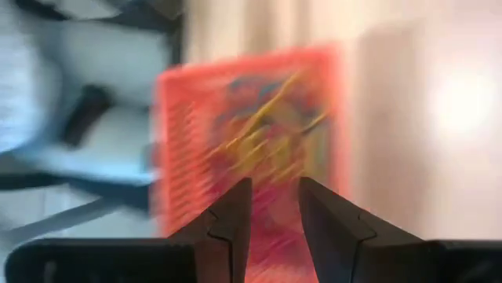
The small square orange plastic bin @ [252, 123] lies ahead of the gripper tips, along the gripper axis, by 0.088 m.
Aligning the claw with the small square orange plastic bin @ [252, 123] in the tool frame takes 0.011 m to the left and 0.003 m up.
